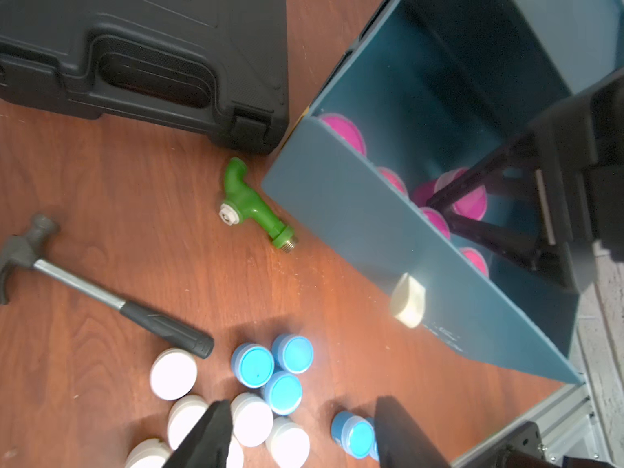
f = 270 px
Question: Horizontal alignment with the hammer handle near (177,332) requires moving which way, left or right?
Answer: Left

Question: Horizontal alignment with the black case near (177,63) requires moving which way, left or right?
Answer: Left

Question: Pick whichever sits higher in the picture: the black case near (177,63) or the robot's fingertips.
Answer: The black case near (177,63)

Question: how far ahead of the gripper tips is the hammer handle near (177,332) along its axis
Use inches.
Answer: About 4.9 inches

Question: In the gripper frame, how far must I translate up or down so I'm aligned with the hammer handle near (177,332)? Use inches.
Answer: 3.1 inches down

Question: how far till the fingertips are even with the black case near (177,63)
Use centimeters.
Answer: About 21.1 centimeters

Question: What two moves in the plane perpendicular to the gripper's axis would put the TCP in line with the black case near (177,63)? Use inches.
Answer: 4.3 inches left, 4.6 inches up

